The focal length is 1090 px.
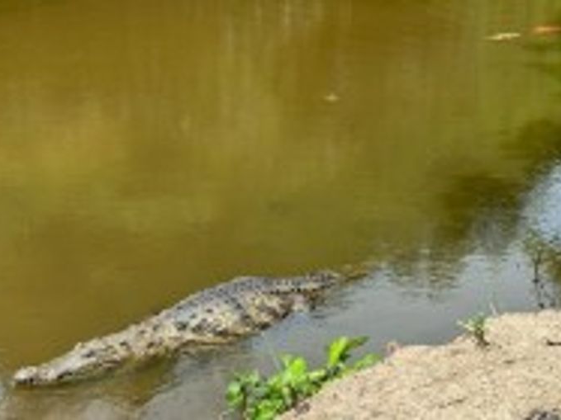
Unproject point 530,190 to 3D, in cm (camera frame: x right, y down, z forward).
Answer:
(230, -18, 995)

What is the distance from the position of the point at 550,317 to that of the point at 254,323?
2.31 meters

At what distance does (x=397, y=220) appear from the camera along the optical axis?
9.29 meters

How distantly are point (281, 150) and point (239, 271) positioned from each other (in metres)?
2.96

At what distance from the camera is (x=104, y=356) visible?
681cm

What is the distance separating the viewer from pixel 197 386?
6.72 meters

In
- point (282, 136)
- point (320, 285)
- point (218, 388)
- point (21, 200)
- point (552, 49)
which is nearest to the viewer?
point (218, 388)

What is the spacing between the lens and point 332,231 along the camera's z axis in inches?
357

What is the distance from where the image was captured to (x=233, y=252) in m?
8.71

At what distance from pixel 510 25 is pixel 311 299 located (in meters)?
10.6

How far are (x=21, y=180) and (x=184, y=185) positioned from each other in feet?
5.01

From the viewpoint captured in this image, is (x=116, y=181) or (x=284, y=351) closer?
(x=284, y=351)

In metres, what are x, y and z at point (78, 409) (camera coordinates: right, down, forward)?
(-1.19, 1.18, 6.44)

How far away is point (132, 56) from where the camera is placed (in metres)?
14.7

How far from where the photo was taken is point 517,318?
19.6ft

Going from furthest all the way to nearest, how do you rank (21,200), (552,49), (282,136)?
(552,49) → (282,136) → (21,200)

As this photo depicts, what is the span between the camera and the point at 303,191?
992 centimetres

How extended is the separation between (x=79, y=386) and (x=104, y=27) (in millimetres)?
10478

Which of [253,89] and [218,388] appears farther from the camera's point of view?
[253,89]

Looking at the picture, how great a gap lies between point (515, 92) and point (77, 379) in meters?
8.13

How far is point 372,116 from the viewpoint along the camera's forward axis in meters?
12.4

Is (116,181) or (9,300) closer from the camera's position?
(9,300)

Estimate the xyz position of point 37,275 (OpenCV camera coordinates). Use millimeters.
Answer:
(-1832, 492, 8229)
